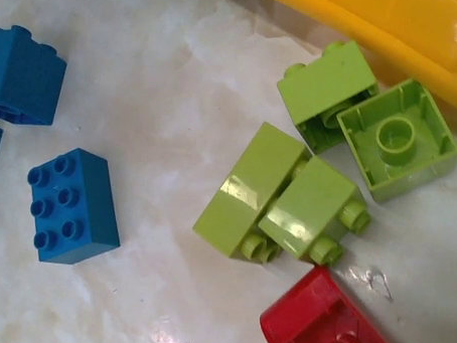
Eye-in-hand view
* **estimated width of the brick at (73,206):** 1.5 in
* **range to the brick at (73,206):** 7.2 in
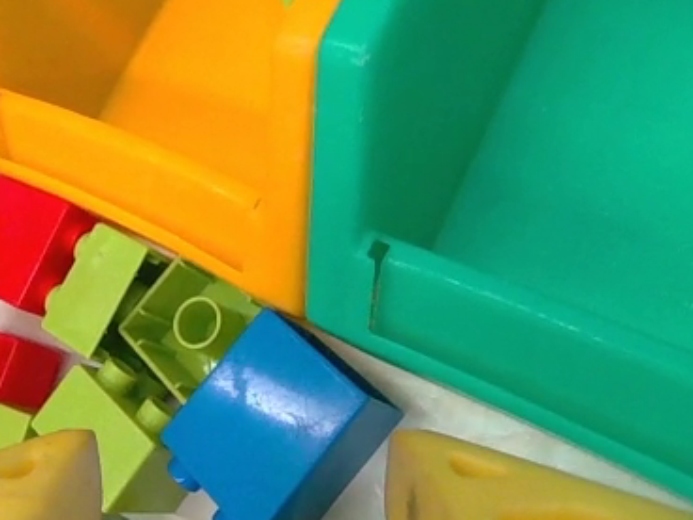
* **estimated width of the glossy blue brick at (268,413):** 1.6 in
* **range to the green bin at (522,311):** 5.2 in
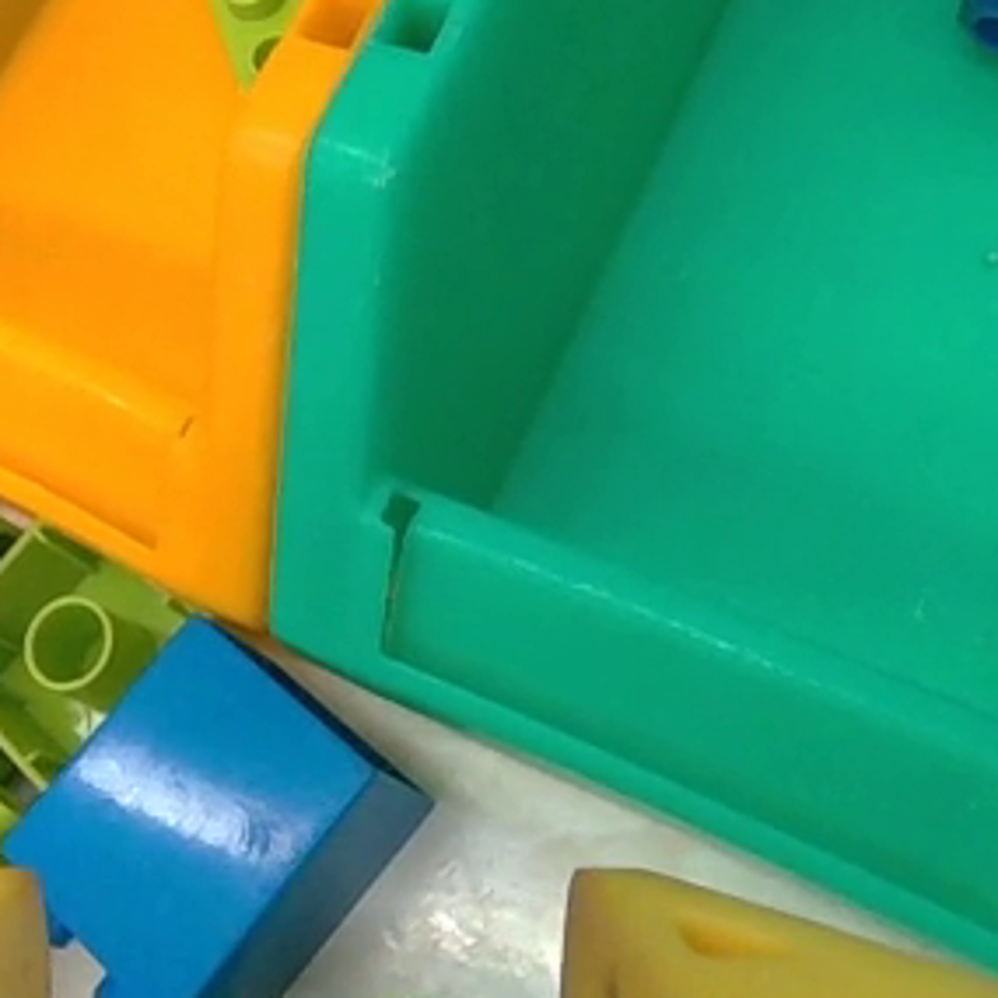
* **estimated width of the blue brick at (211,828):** 1.6 in
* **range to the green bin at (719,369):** 7.6 in
